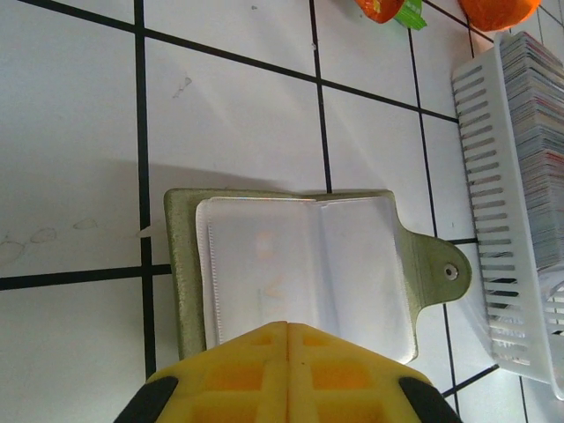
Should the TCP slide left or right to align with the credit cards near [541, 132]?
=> Right
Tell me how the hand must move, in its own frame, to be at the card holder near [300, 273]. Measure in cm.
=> 0.7 cm right, 2.3 cm down and 6.2 cm forward
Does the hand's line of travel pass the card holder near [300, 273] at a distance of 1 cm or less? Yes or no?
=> No
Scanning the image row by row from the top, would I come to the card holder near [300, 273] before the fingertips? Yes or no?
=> Yes
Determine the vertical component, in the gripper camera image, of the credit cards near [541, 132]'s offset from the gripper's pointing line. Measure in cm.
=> 1.6 cm up
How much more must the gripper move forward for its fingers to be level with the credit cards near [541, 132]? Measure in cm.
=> Approx. 17.3 cm
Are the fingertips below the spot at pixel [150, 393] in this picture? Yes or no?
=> No
